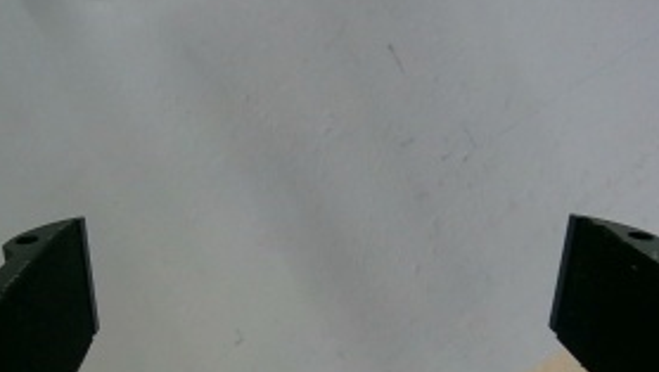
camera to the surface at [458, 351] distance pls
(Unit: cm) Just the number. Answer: 27.6
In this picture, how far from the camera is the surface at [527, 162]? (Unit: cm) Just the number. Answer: 26.8
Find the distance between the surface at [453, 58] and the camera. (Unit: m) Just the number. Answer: 0.254
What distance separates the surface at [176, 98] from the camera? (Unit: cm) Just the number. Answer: 23.2
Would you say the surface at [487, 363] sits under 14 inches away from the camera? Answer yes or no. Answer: Yes
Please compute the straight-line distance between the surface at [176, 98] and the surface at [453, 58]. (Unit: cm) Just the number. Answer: 13.1
